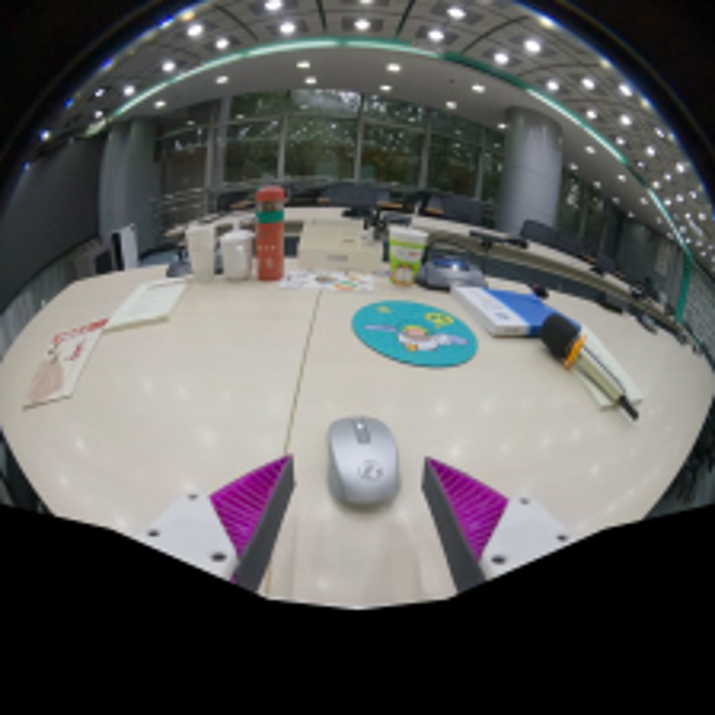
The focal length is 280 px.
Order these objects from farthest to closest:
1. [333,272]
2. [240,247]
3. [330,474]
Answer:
[333,272]
[240,247]
[330,474]

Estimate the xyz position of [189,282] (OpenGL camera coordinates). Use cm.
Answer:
(-43.0, 19.0, -60.3)

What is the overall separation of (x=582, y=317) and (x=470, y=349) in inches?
24.67

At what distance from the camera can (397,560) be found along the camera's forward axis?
171 mm

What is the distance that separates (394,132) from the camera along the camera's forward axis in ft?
12.707

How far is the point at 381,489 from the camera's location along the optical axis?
0.202m

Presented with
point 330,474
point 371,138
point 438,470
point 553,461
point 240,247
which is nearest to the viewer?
point 438,470

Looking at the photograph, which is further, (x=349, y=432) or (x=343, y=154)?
(x=343, y=154)

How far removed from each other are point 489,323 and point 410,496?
15.11 inches

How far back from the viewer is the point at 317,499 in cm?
21.4

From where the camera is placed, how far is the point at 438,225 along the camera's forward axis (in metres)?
1.847

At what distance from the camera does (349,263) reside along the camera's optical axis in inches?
27.59

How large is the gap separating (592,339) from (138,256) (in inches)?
224.89

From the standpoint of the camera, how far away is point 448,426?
297 mm

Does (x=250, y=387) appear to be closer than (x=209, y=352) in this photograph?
Yes

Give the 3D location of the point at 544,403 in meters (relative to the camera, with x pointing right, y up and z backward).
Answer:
(0.270, -0.068, -0.335)

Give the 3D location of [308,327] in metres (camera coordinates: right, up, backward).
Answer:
(-0.082, 0.049, -0.455)

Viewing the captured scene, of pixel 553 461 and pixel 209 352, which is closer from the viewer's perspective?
pixel 553 461

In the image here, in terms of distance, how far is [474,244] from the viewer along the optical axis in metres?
1.659

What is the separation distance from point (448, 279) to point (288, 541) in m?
0.652

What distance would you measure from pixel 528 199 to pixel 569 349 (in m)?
3.825

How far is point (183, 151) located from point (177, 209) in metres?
1.217

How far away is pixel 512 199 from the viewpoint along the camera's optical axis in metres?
3.052
